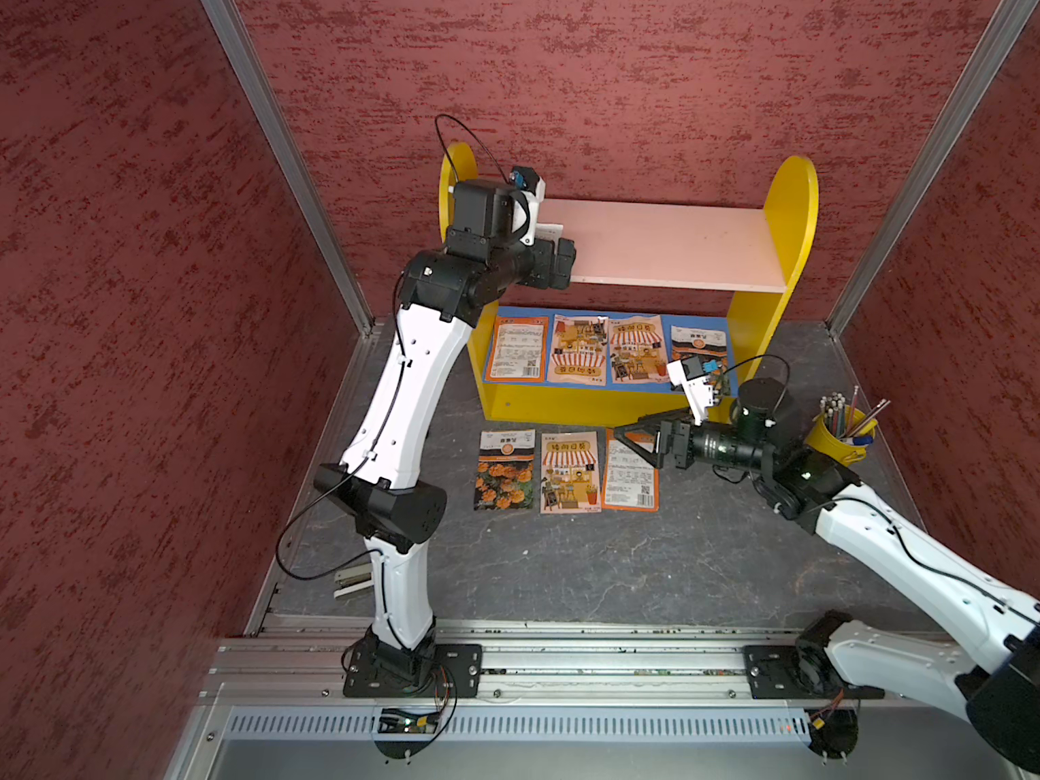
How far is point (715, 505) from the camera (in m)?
0.934
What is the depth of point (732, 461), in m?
0.629
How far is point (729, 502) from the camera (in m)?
0.938
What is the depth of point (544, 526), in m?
0.904
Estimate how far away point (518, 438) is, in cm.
101.7
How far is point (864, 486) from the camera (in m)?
0.538
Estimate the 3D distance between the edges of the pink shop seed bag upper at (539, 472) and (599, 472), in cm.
11.8
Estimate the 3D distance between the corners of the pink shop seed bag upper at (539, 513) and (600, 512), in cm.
11.5
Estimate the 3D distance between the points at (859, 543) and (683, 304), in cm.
80.1
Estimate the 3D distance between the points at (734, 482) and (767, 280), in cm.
30.0
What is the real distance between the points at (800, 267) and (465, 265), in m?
0.466
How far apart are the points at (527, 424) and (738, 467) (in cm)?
52.2
